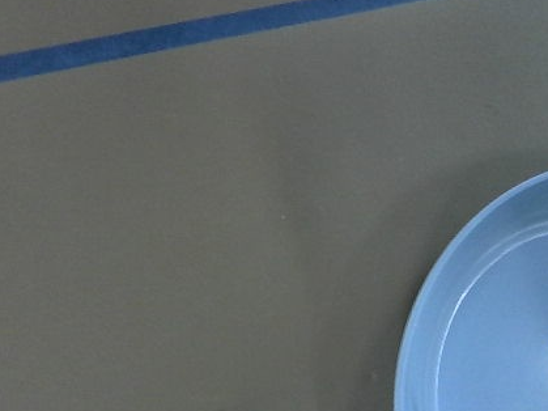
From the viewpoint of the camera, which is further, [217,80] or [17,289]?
[217,80]

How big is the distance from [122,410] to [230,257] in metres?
0.07

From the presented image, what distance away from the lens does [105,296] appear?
0.24m

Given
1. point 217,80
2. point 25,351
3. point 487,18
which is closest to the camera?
point 25,351

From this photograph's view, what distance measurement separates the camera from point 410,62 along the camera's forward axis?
0.890 ft

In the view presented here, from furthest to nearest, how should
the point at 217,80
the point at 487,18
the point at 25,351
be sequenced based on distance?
the point at 487,18
the point at 217,80
the point at 25,351

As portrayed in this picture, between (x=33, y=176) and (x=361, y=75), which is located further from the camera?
(x=361, y=75)

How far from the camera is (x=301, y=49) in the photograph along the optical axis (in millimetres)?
263

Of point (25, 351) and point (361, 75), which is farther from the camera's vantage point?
point (361, 75)

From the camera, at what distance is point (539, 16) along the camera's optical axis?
11.22 inches

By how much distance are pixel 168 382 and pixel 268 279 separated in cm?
5.8

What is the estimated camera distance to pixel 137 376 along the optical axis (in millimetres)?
240

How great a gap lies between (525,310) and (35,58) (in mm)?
227

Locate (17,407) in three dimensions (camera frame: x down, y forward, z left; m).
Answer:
(0.077, 0.232, 0.097)

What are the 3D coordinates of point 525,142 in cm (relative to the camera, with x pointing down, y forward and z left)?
(-3.0, 27.8, -11.6)

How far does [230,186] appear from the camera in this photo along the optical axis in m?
0.25

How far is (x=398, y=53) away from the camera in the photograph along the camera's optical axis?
0.887 feet

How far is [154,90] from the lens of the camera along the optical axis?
0.821ft

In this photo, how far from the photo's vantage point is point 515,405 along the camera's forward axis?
0.841 feet

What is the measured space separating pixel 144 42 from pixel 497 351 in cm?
19.7

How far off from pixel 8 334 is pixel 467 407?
0.616 feet

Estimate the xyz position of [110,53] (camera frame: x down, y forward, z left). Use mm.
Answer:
(-60, 248, 64)

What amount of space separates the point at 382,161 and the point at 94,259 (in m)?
0.13
